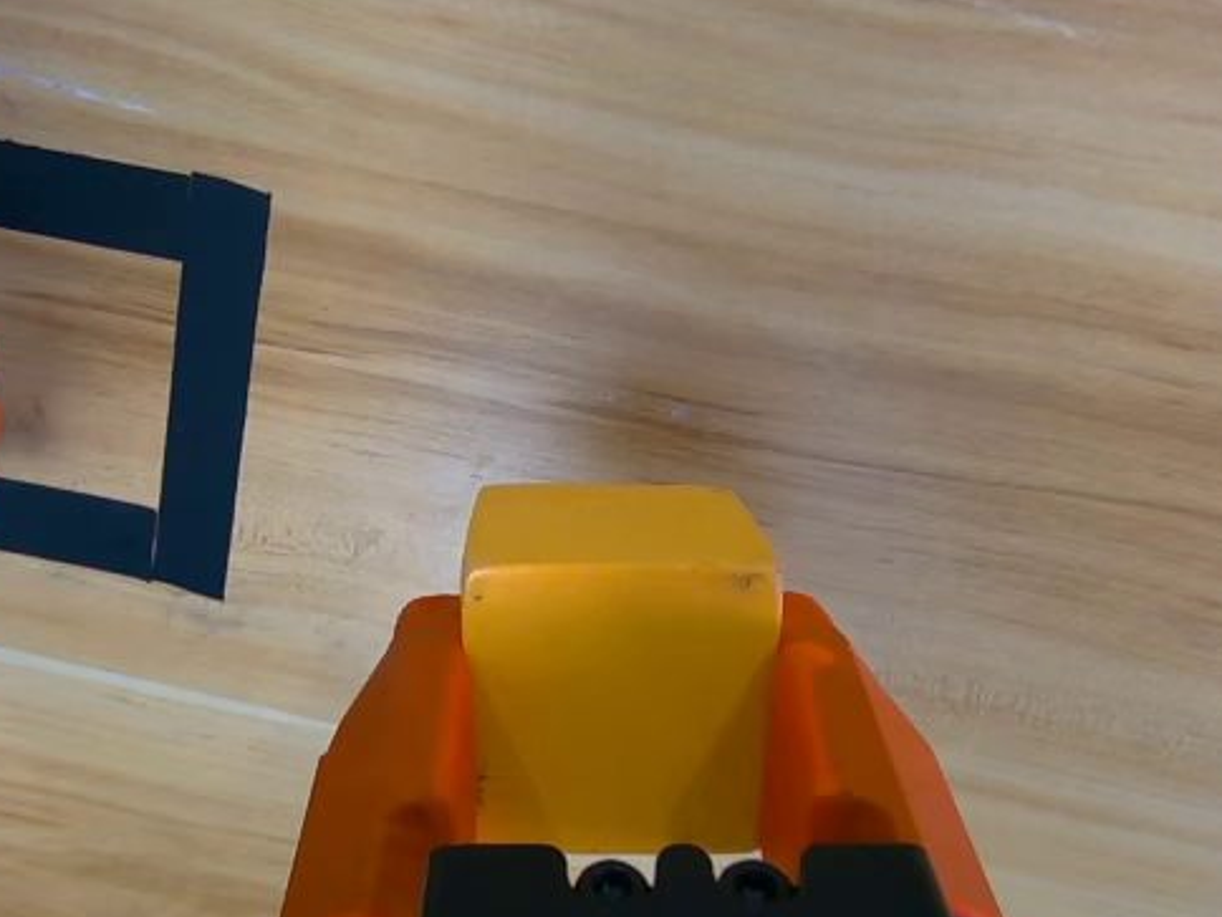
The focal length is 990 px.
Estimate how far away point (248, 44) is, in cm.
22.3
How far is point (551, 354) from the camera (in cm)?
23.5
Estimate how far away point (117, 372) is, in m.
0.25
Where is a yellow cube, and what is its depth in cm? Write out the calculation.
Pixel: (624, 605)
Edge pixels: (470, 668), (771, 668)
Size in pixels = 771 - 470 = 301 px
True size: about 4.0 cm
Depth = focal length * true size / size in pixels = 990 * 4.0 / 301 = 13.2 cm
